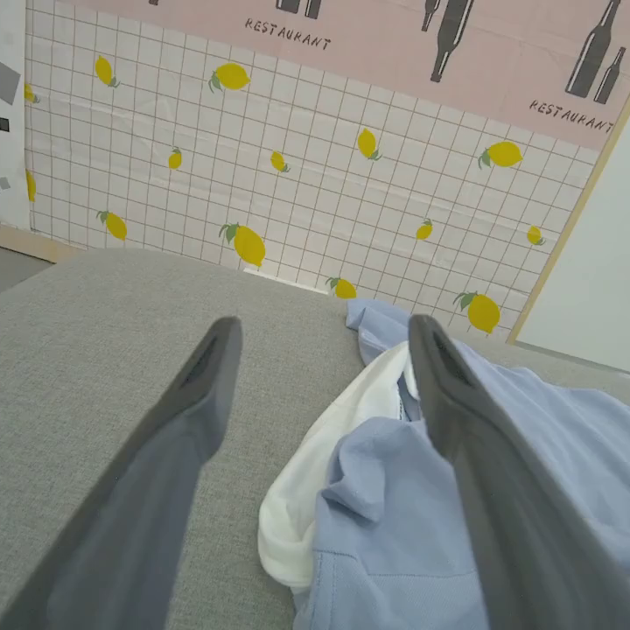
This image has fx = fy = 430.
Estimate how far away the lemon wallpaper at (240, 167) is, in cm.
100.1
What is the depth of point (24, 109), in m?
0.991
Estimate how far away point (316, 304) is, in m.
0.502
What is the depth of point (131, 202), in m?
1.058
